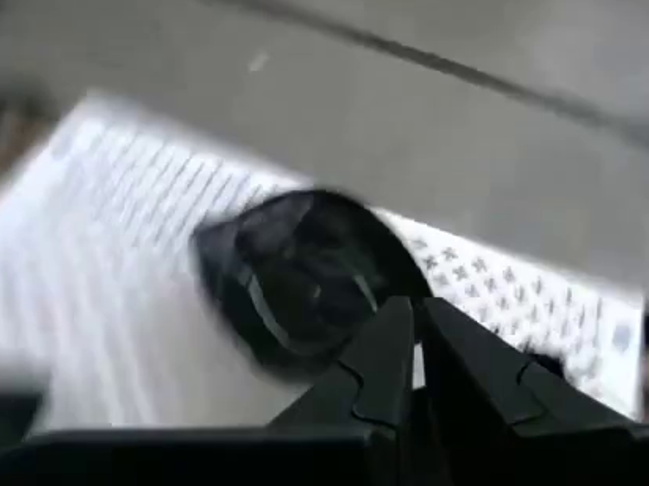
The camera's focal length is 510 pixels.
(1) How far into the scene is the spot at pixel (575, 338), counting from the camera?
Solution: Roughly 23.6 centimetres
(2) Say whether the spot at pixel (235, 263) is located less than 17 centimetres from the camera that shot this.
Solution: No
(3) I want to know how far the spot at pixel (60, 260) is from the camera.
Solution: Roughly 24.0 centimetres
